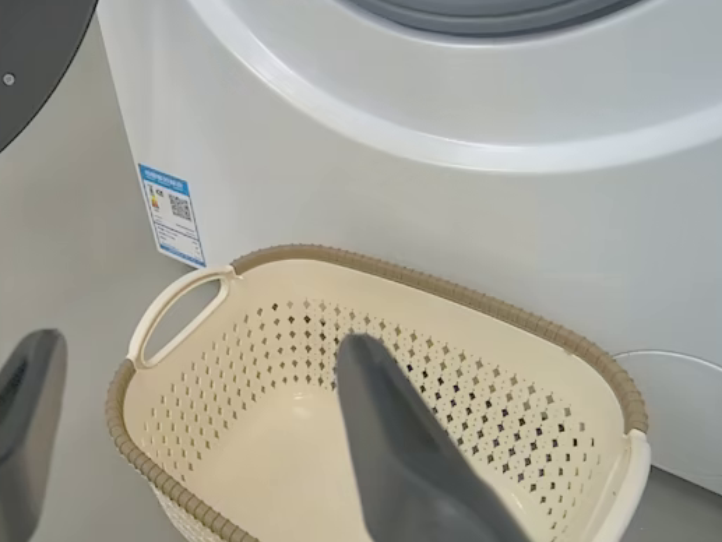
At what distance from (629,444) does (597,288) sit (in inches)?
3.41

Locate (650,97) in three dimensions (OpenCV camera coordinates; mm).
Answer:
(133, -83, 364)

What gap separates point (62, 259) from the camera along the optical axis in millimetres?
679

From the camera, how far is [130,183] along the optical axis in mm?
779

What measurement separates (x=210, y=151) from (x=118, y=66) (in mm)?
104

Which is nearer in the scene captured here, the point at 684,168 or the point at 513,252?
the point at 684,168

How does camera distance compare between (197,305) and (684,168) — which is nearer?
(684,168)

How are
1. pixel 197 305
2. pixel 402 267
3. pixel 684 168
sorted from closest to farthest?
pixel 684 168 → pixel 402 267 → pixel 197 305

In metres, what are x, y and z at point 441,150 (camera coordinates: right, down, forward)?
(0.046, -0.072, 0.429)

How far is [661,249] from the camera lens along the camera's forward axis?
0.40 m

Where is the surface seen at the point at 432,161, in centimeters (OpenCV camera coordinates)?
(4.1, -6.6, 43.0)

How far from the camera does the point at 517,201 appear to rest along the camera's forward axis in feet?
1.37

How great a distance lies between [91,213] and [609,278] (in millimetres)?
540

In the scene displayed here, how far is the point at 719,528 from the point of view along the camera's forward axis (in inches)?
18.80

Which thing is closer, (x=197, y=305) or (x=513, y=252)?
(x=513, y=252)

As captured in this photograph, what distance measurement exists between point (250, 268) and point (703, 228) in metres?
0.26

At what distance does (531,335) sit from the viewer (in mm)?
443

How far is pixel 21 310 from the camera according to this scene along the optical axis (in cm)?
61.8

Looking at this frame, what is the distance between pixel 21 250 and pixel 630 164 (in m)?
0.58

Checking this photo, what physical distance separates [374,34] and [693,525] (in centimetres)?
35.2

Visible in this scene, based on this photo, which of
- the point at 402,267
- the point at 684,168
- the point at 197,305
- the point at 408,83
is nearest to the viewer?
the point at 684,168

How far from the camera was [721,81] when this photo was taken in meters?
0.34

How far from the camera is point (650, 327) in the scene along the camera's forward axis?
1.403ft
